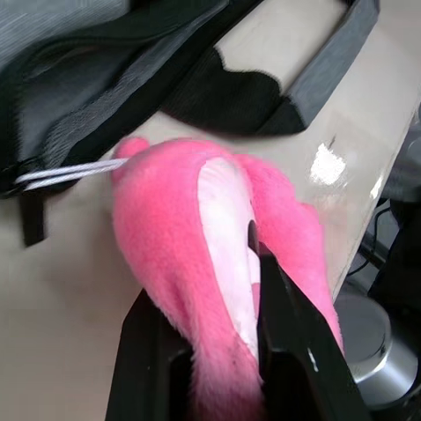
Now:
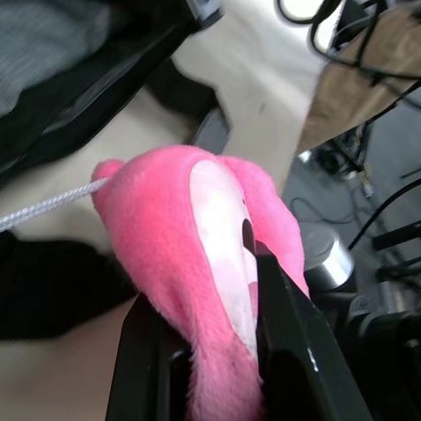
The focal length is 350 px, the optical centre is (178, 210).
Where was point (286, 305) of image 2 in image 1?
on the gripper
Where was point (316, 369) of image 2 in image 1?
on the gripper
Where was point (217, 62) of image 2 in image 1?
out of view
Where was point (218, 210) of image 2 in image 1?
moved
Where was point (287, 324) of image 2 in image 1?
on the gripper
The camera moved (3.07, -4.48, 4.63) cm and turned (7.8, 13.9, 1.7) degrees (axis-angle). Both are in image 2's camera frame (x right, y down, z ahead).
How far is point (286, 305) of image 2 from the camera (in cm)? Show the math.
In image 1: it moves with the camera, so can't triangulate
Estimated depth: about 6.3 cm
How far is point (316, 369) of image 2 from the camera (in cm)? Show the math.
In image 1: it moves with the camera, so can't triangulate
Estimated depth: about 5.4 cm
